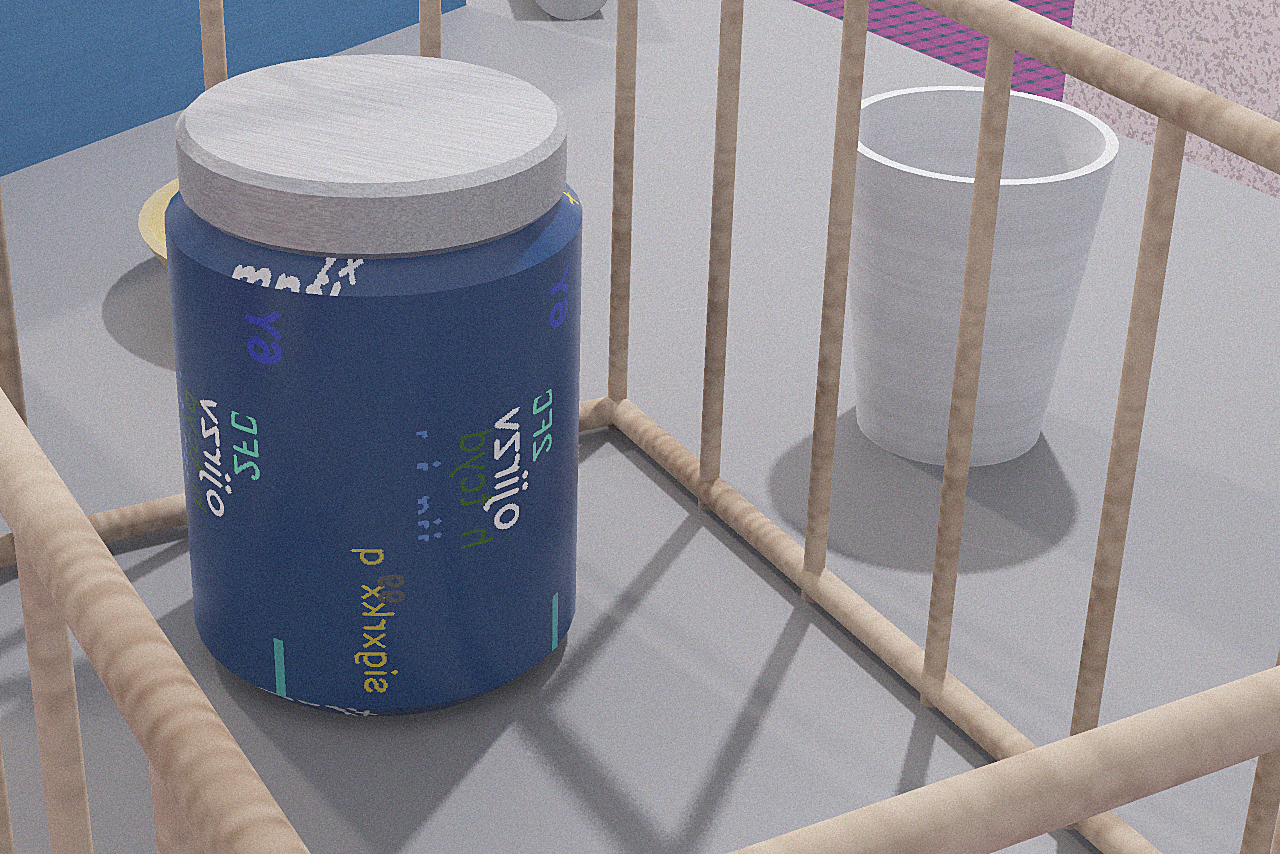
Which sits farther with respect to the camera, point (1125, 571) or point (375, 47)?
point (375, 47)

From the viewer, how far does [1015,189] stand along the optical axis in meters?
0.516

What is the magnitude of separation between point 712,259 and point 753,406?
8.6 centimetres

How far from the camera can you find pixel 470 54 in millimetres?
831

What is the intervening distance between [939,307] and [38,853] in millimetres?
243

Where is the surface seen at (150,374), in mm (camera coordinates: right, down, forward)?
(-129, -14, 593)

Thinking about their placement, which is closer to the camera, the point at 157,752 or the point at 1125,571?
the point at 157,752

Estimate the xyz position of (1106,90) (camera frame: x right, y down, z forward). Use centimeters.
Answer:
(7.8, -5.6, 37.7)

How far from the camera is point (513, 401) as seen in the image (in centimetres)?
43.2

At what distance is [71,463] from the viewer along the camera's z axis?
0.550 meters

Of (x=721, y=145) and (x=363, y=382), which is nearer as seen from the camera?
(x=363, y=382)

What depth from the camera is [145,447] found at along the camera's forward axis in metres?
0.558

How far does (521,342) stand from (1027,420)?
0.585ft

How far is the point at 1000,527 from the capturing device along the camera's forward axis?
21.06 inches

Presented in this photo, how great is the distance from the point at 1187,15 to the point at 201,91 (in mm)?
1838

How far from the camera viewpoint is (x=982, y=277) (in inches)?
16.63

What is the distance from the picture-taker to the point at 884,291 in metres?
0.543

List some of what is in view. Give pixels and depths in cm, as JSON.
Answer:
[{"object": "cup", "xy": [930, 261], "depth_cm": 53.0}]
